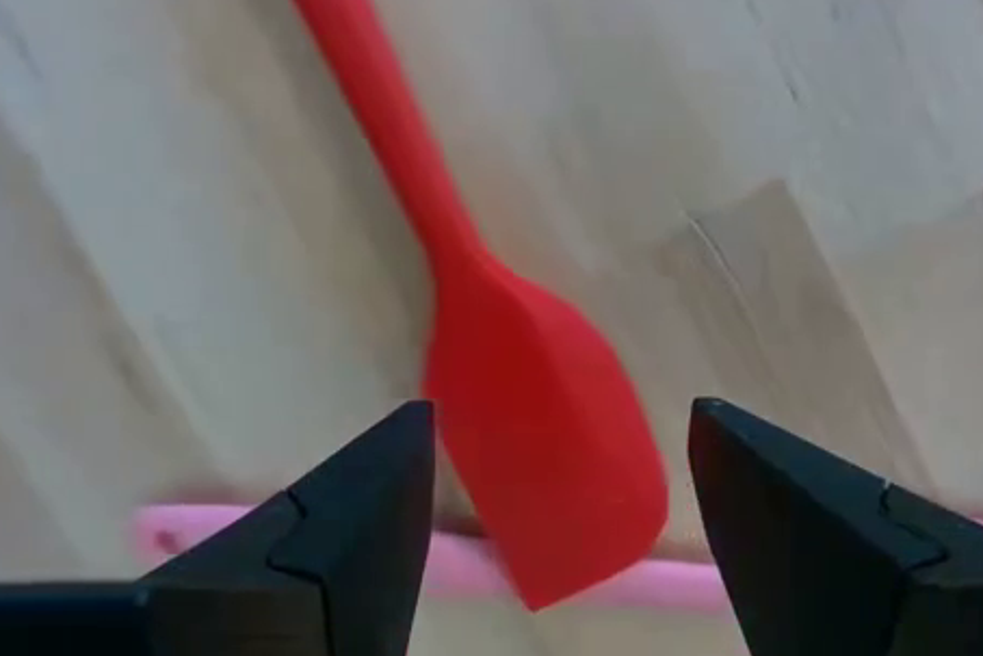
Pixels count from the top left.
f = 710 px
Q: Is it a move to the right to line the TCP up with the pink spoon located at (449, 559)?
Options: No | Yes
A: No
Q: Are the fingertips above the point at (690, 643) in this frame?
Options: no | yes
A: yes
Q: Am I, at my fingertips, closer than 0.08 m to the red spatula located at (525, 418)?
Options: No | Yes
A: Yes
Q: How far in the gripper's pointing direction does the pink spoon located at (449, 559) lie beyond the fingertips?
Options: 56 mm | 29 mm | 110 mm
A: 29 mm
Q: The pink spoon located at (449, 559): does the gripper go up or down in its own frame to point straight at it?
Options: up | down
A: down
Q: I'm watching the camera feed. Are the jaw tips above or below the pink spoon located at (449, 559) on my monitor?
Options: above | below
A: above
